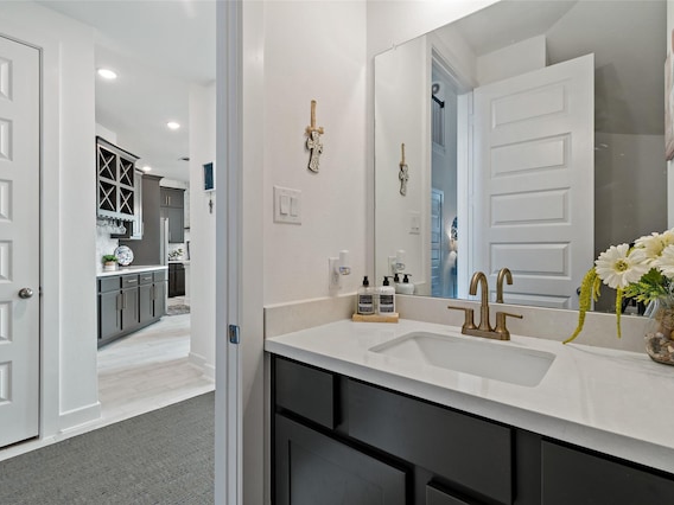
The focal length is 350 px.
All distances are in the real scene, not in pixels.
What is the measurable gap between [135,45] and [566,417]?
3.30 metres

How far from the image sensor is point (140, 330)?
200 inches

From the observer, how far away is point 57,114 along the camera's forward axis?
2195 mm

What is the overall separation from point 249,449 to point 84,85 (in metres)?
2.45

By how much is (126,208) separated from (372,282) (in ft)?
15.0

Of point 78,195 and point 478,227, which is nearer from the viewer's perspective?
point 478,227

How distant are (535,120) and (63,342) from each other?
279 centimetres

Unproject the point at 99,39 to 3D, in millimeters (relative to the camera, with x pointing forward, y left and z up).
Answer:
(2560, 1673, 1502)

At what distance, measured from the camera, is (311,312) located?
51.6 inches

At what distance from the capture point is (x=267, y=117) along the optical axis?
1196 millimetres

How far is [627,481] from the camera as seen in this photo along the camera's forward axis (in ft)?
1.77

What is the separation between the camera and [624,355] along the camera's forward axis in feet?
3.04

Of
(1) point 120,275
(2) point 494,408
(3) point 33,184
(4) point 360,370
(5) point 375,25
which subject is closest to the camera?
(2) point 494,408

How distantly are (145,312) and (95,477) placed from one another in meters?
3.55

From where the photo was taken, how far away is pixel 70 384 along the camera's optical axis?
7.47 feet

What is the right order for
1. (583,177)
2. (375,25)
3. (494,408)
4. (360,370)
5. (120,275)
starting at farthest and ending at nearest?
(120,275)
(375,25)
(583,177)
(360,370)
(494,408)

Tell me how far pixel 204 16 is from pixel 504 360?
257cm

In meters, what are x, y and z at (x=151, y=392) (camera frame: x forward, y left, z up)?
(2.84, 1.46, -1.11)

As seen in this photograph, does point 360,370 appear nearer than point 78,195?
Yes

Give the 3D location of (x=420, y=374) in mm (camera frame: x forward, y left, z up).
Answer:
(816, -195, -282)

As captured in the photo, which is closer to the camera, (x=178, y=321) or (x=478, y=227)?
(x=478, y=227)

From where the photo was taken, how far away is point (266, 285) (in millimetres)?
1188

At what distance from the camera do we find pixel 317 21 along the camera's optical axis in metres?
1.36
